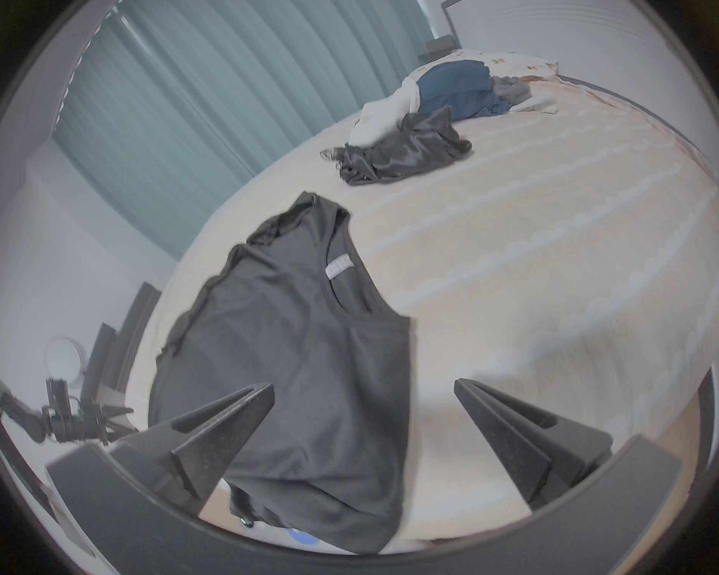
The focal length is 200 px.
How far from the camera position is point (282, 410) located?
0.512 feet

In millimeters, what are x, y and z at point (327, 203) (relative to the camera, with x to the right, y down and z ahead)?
(-50, -131, 295)

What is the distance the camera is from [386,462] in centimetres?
10.3

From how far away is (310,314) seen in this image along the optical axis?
8.18 inches

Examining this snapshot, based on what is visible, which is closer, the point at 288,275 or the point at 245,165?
the point at 288,275

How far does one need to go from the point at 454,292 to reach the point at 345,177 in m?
0.289

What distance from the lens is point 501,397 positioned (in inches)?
2.56

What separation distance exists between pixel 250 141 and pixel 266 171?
54.0cm

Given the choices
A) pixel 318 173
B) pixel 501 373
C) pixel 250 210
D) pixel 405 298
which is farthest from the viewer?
pixel 250 210

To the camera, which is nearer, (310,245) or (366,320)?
(366,320)

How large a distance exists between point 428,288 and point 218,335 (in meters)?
0.316

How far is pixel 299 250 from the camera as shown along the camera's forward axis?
0.279 meters

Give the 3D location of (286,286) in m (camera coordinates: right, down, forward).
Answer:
(-0.095, -0.001, 0.251)

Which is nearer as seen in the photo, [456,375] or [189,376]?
[456,375]

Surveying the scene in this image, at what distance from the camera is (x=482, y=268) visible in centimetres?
14.8

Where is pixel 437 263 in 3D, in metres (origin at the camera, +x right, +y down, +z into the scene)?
(0.071, -0.022, 0.172)

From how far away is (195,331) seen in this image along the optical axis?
0.328 m

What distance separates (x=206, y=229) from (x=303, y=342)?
4.244 ft

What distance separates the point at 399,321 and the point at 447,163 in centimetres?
23.3

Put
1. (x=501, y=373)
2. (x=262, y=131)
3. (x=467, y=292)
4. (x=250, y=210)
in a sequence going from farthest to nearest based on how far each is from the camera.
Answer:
1. (x=262, y=131)
2. (x=250, y=210)
3. (x=467, y=292)
4. (x=501, y=373)

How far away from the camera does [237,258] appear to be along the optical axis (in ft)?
1.248

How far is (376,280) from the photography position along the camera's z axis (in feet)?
0.637

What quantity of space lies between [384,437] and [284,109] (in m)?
1.732
